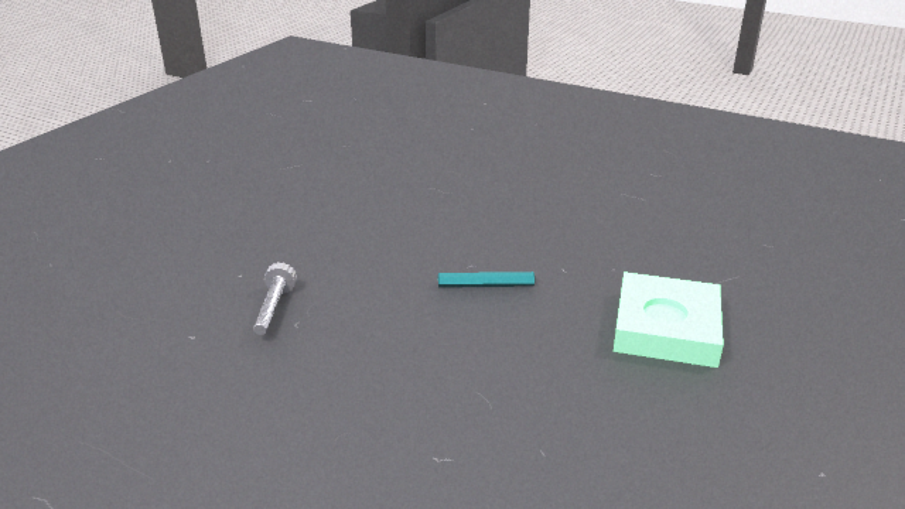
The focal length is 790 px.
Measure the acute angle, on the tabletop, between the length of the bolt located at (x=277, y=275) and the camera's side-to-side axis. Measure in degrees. 88
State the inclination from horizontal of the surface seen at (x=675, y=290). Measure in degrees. 0
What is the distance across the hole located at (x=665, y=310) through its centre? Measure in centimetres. 2.5
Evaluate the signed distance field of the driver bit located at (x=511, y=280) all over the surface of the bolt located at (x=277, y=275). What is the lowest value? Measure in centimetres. 8.8
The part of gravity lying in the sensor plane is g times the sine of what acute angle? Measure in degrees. 59
